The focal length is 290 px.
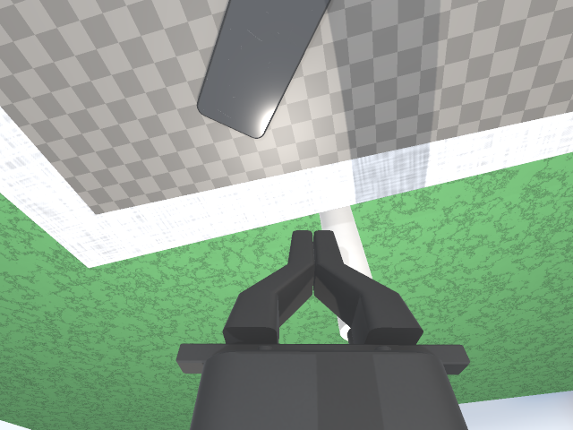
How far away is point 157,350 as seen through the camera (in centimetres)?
245.6

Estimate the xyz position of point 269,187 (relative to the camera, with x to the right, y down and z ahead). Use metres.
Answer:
(-0.020, -0.033, 0.351)

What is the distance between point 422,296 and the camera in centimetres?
202.6

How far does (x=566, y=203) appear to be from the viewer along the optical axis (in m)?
1.51

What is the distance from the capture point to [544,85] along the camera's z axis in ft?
0.92

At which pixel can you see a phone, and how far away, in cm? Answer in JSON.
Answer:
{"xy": [256, 60], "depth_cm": 25.3}

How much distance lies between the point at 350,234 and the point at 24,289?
2234 millimetres

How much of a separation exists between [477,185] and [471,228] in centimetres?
30.6

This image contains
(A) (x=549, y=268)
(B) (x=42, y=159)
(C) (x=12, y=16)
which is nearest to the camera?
(C) (x=12, y=16)

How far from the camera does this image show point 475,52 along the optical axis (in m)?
0.26

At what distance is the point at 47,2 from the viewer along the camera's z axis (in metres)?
0.23

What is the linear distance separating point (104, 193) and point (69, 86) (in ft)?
0.41

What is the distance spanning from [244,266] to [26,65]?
1578mm

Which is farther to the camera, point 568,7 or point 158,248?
point 158,248

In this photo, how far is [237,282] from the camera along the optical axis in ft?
6.14

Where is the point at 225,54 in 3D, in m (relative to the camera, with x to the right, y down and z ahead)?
(-0.053, -0.139, 0.249)

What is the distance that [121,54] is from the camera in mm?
254
